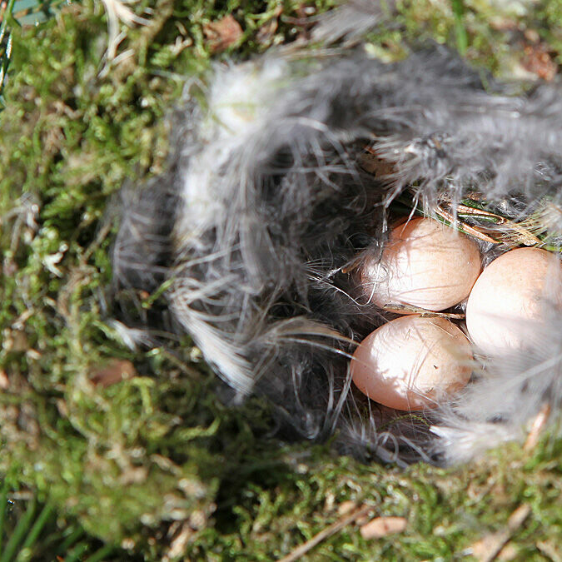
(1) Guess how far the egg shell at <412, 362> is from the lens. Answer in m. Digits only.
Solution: 0.093
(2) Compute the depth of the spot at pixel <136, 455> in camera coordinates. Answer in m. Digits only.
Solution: 0.070
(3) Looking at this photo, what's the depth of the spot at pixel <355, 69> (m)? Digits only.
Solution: 0.073
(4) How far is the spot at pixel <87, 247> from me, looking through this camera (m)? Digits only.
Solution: 0.076
